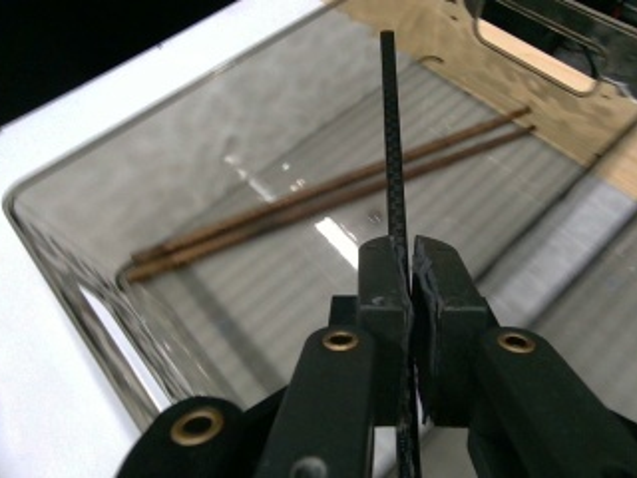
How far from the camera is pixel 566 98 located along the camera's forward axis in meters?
0.238

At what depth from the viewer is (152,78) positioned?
328 mm

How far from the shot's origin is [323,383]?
0.058m

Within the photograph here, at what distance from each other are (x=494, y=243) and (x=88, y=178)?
0.199m

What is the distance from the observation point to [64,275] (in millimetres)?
176

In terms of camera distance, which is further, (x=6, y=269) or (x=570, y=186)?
(x=6, y=269)

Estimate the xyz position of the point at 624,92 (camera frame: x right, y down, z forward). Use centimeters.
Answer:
(15.8, -7.6, 20.8)

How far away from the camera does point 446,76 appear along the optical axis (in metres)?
0.290

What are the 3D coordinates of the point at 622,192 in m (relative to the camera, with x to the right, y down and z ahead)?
(0.170, -0.026, 0.226)

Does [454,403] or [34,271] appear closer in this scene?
[454,403]

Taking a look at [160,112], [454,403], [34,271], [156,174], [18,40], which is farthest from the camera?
[18,40]

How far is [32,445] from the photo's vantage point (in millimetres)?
210

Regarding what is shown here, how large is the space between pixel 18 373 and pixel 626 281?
0.308 m

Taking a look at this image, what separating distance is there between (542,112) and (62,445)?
0.309 metres

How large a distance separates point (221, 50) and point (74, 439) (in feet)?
0.881

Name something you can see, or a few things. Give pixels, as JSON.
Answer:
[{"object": "thin black stick", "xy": [393, 128]}]

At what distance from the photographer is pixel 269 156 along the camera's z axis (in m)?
0.268

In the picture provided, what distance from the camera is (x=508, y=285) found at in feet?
0.690
